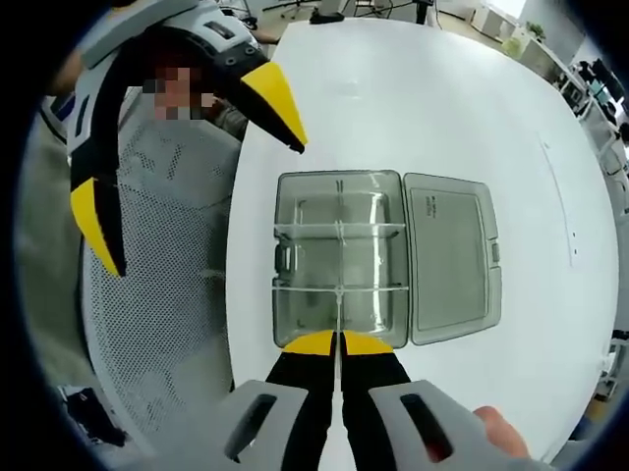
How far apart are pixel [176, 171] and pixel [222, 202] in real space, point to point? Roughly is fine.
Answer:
8 cm
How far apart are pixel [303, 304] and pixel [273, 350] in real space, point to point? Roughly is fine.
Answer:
7 cm
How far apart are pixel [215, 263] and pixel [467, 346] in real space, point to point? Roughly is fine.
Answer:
34 cm
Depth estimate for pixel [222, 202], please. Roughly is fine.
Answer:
I'd estimate 26 cm.
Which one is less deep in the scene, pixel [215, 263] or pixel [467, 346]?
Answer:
The nearer one is pixel [467, 346].
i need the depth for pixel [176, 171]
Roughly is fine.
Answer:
20 cm or so.
